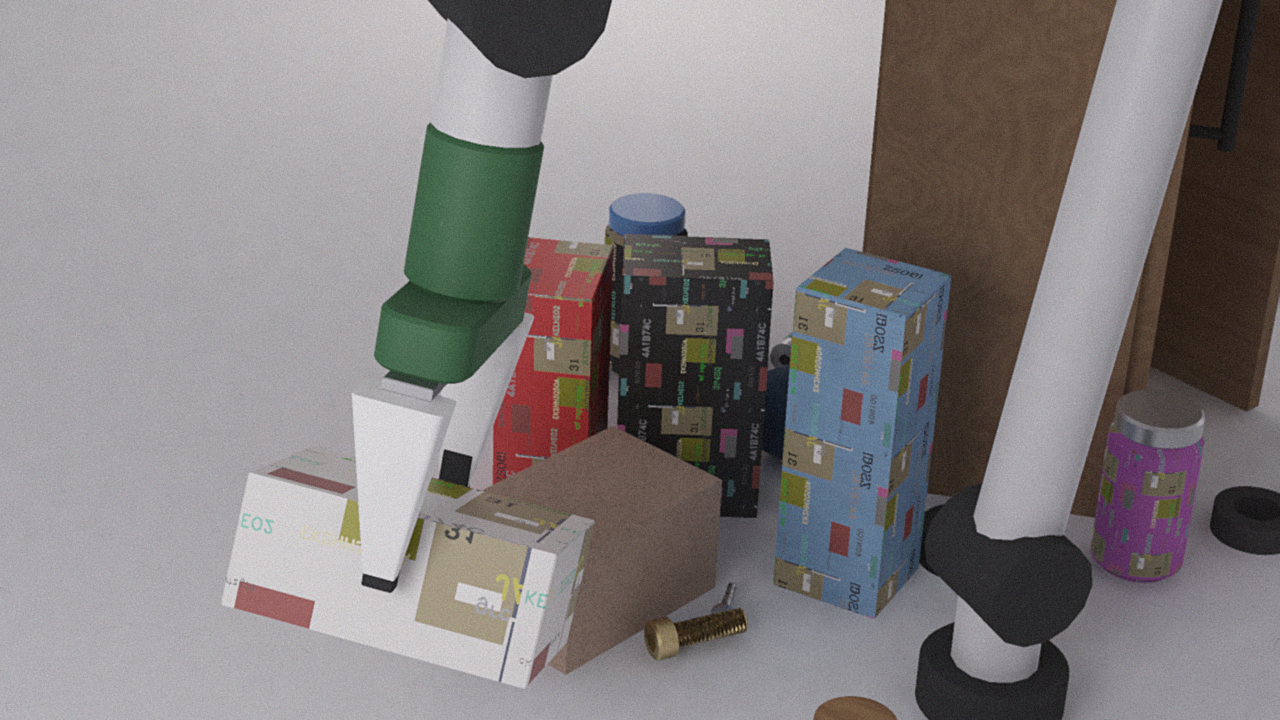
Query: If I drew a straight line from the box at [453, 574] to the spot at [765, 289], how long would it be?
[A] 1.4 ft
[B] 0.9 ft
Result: [A] 1.4 ft
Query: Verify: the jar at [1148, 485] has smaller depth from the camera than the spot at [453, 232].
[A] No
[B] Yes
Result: [A] No
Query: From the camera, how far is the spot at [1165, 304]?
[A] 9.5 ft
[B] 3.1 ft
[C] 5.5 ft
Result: [C] 5.5 ft
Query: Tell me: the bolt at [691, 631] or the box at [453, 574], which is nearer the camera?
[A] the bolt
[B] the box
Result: [B] the box
